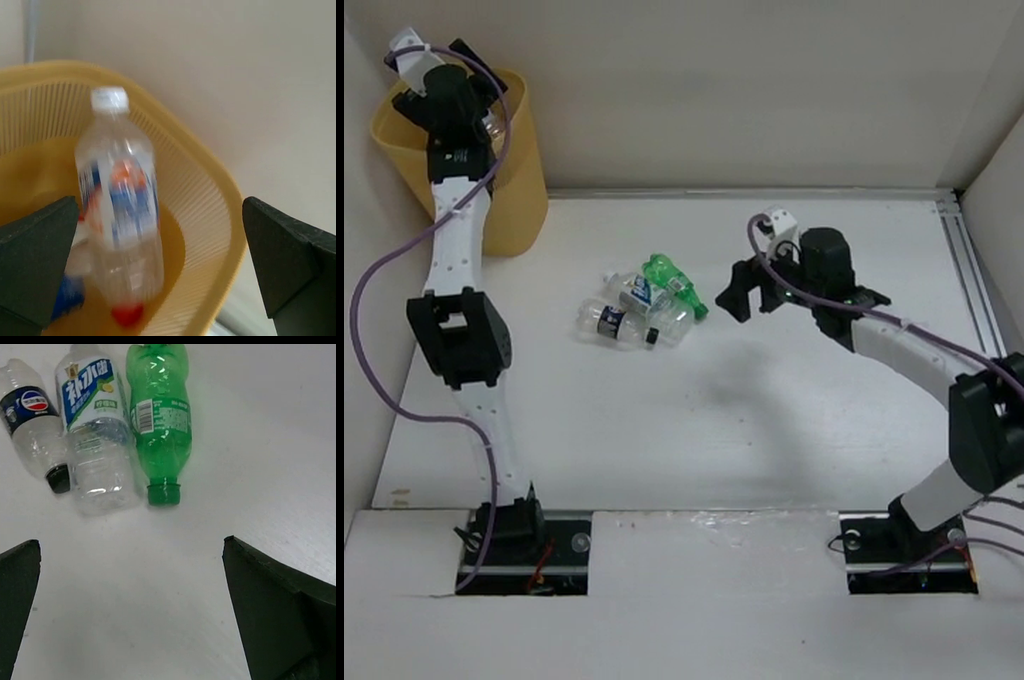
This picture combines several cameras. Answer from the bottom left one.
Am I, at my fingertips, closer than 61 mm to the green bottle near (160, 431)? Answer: no
